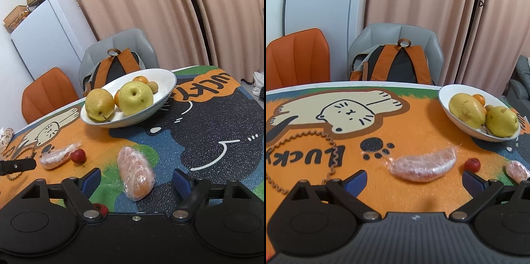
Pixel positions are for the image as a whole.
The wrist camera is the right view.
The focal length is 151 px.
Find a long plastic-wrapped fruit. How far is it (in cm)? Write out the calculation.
Pixel: (423, 165)
Edges: (391, 173), (456, 161)
Size in pixels = sqrt((456 - 391)^2 + (173 - 161)^2) = 66 px
Actual size ≈ 9.2 cm
Depth = focal length * actual size / size in pixels = 151 * 9.2 / 66 = 21.0 cm
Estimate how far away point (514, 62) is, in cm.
146.4
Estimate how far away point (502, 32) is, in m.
1.145
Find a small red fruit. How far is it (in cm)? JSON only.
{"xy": [472, 164], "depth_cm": 20.8}
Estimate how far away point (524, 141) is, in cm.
31.0
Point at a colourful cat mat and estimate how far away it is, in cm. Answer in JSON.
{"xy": [315, 142], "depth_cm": 21.2}
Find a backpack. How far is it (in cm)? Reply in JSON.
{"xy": [394, 63], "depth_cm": 58.6}
